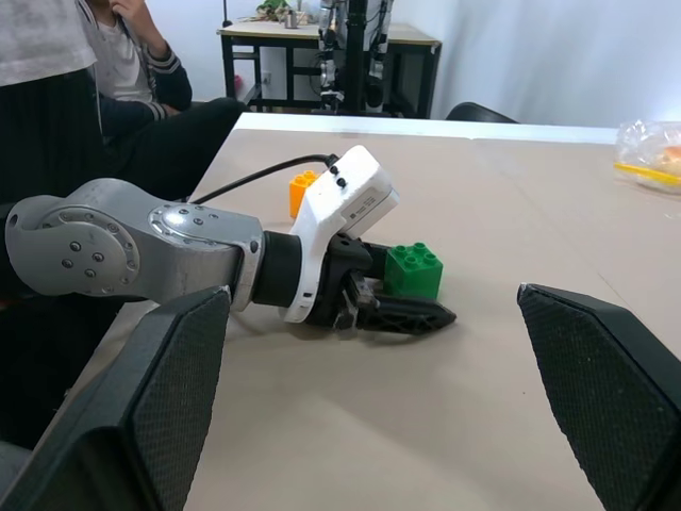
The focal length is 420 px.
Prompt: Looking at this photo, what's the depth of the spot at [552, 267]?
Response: ~0.375 m

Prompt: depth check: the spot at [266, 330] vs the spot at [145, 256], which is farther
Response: The spot at [266, 330]

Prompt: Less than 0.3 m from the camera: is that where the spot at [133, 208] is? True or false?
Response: True

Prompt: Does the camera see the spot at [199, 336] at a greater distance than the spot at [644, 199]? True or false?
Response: False

